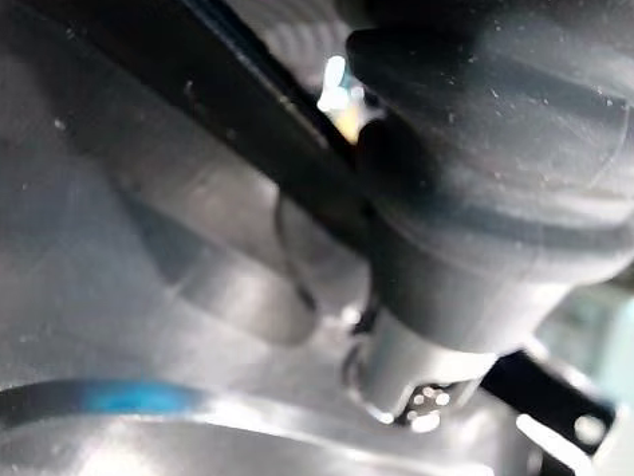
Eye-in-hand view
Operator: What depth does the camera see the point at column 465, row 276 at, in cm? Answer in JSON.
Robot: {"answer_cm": 6.9}
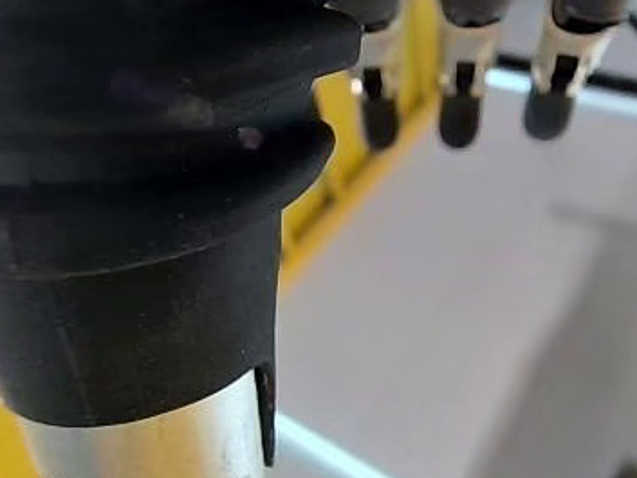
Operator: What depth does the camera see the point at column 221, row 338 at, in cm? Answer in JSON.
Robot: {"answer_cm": 8.5}
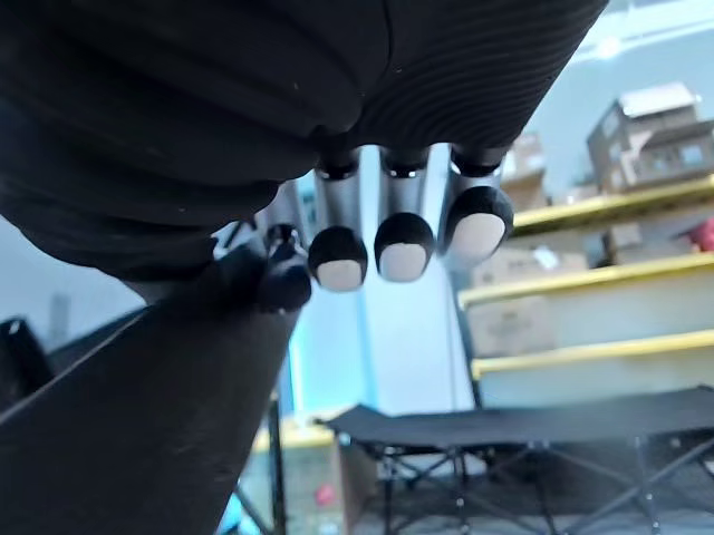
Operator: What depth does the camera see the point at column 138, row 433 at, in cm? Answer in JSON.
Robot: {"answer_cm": 8.3}
